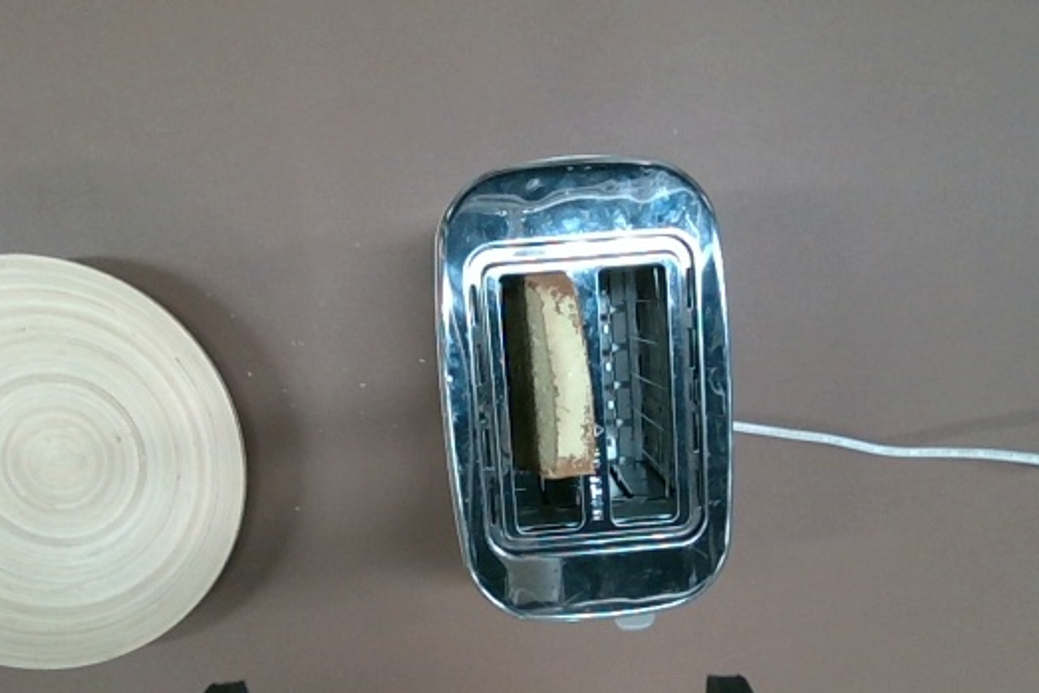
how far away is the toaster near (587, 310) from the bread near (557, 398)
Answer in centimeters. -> Approx. 6.1 cm
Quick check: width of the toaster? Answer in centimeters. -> Approx. 15.4 cm
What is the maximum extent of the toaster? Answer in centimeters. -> Approx. 24.6 cm
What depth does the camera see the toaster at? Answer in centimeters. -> Approx. 40.0 cm
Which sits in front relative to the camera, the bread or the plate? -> The bread
